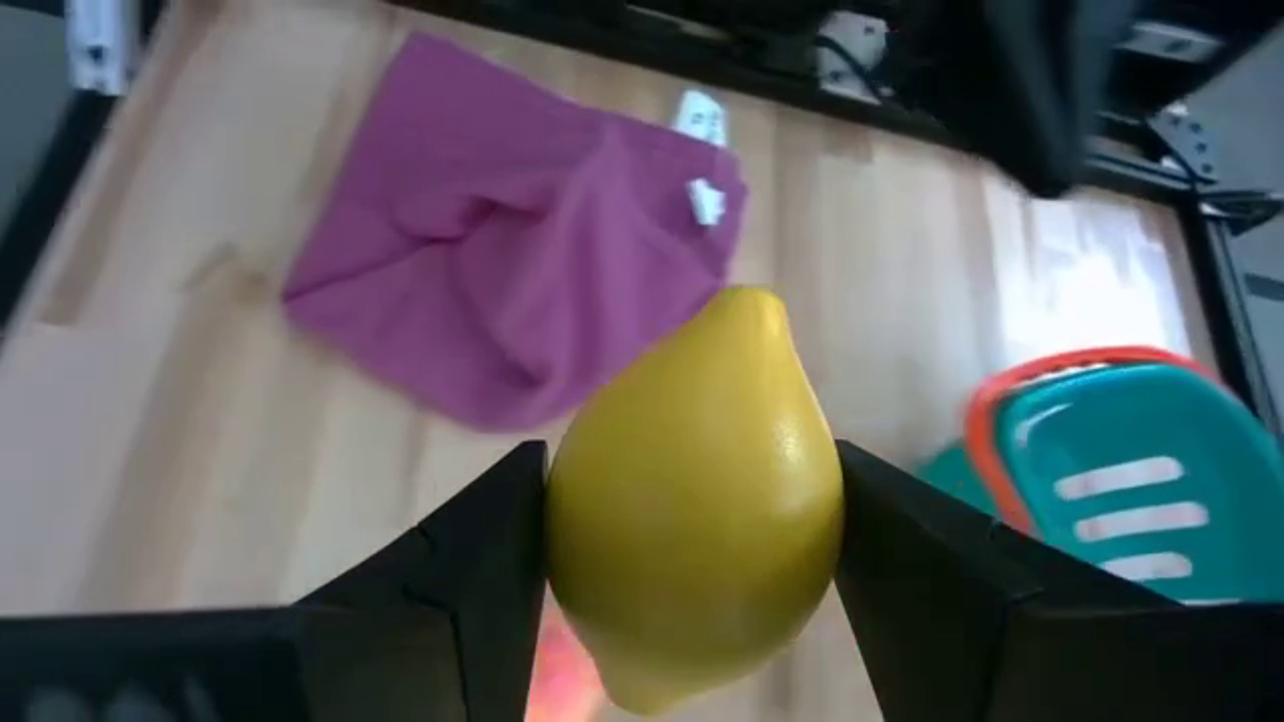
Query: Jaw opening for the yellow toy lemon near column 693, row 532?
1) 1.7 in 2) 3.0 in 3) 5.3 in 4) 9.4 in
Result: 1
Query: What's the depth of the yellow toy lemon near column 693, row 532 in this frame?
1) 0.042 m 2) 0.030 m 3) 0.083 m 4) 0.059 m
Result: 3
